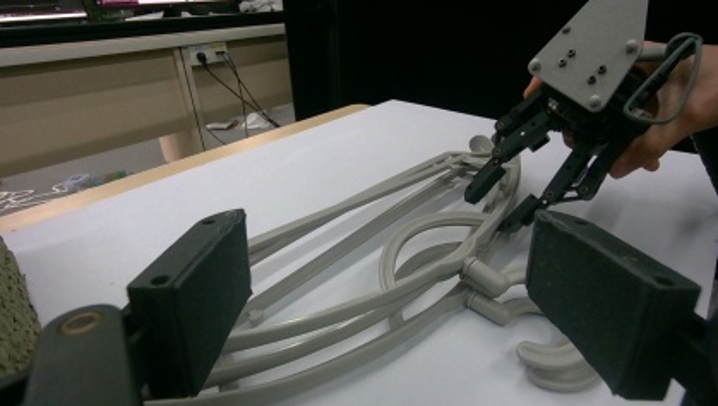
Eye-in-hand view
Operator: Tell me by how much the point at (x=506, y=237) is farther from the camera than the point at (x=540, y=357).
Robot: approx. 0.113 m
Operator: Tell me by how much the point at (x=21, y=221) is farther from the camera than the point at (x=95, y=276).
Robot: approx. 0.100 m
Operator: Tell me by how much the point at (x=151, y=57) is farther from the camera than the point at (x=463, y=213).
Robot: approx. 1.088 m
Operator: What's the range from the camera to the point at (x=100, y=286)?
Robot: approx. 0.285 m
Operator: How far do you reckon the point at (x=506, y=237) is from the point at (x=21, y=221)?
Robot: approx. 0.497 m
